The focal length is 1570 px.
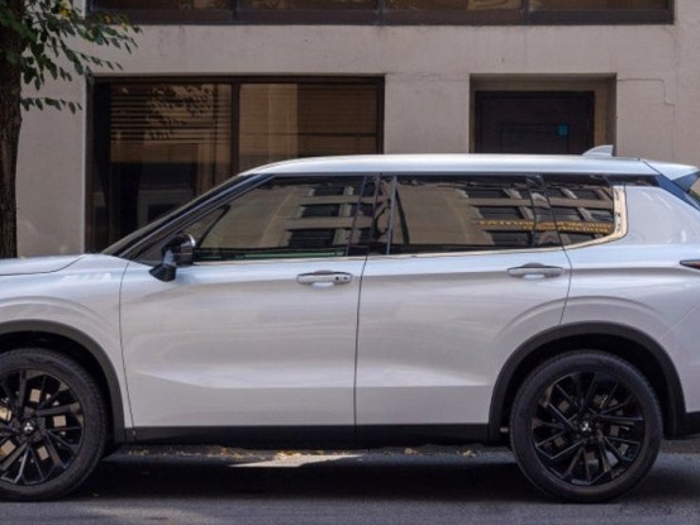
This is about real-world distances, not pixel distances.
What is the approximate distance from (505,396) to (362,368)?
780mm

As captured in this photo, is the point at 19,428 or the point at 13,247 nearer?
the point at 19,428

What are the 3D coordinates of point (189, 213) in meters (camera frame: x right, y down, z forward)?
(-0.86, -0.26, 8.37)

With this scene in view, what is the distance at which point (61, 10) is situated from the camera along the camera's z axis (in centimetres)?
1146

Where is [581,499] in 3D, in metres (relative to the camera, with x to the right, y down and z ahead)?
(1.21, 1.23, 8.21)

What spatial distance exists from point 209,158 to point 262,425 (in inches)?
275

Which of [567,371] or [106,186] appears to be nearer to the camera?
[567,371]

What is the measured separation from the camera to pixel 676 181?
28.0 feet

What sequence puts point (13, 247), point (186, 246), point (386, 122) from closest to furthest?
point (186, 246) < point (13, 247) < point (386, 122)

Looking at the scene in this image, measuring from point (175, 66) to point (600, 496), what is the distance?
25.0 ft

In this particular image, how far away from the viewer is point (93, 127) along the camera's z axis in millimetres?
14834

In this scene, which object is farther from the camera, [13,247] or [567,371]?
[13,247]

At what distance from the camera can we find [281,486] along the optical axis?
905 centimetres

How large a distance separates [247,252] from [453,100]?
22.0ft

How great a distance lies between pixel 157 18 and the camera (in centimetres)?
1465

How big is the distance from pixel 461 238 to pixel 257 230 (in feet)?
3.54

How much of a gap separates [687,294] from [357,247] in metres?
1.73

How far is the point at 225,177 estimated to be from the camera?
1475 centimetres

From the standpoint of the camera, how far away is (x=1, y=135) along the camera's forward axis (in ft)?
37.1

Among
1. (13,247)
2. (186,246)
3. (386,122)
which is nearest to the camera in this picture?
(186,246)

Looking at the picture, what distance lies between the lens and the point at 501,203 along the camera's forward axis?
8.38 meters

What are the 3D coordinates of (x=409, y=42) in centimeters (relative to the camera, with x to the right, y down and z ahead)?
(55, -205, 1462)

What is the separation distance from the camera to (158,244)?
831cm
